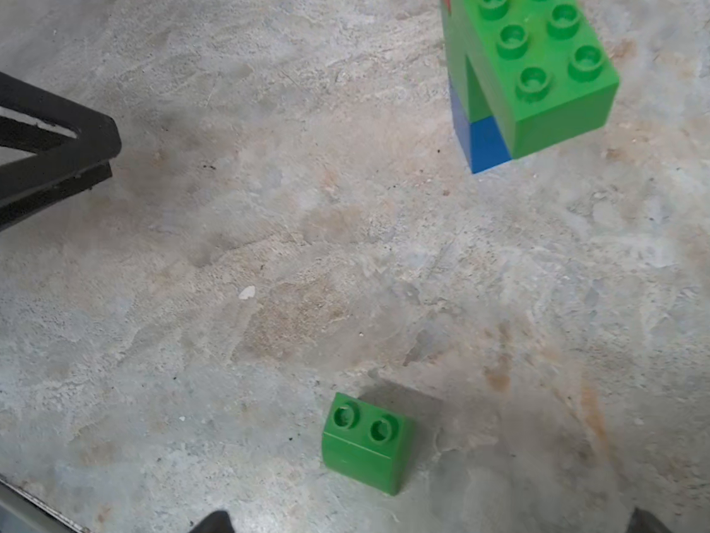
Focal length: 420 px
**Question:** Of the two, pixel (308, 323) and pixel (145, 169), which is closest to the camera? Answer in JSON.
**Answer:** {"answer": "pixel (308, 323)"}

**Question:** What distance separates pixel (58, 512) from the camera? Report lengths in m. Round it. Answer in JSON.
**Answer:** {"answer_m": 0.24}

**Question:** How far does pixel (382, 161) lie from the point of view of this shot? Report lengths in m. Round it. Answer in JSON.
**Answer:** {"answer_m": 0.25}

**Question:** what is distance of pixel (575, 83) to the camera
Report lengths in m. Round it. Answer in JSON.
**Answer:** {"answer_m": 0.12}

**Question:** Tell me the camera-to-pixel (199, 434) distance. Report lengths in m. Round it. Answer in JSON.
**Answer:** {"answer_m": 0.23}

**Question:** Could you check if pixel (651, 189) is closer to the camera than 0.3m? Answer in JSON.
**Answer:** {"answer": true}

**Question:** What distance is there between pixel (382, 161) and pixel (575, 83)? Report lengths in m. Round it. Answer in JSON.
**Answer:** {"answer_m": 0.14}

